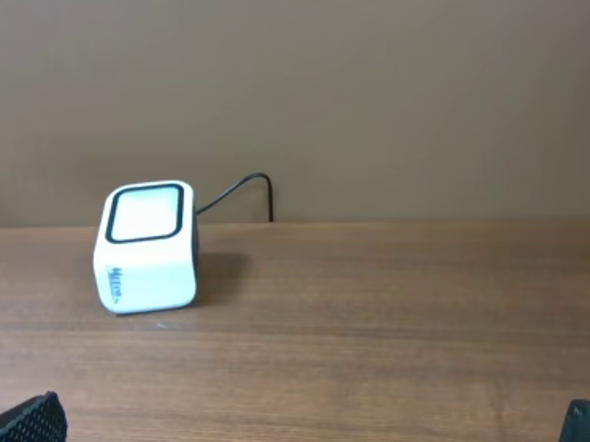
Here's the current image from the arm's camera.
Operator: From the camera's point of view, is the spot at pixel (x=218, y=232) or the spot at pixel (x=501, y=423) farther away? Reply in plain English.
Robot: The spot at pixel (x=218, y=232) is the more distant one.
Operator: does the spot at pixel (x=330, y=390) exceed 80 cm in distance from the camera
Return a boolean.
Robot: False
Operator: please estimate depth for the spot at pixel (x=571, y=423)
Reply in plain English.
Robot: The spot at pixel (x=571, y=423) sits about 8.9 cm away.
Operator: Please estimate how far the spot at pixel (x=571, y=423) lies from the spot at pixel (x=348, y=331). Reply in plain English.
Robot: Approximately 34.2 cm.
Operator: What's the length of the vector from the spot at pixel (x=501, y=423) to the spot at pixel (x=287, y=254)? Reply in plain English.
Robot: approx 29.7 cm
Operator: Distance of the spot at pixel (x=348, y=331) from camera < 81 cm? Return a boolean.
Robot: True
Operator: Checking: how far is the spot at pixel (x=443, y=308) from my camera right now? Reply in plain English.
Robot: Roughly 44.6 cm.
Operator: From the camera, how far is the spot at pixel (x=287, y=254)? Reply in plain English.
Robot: 56.7 cm or so.
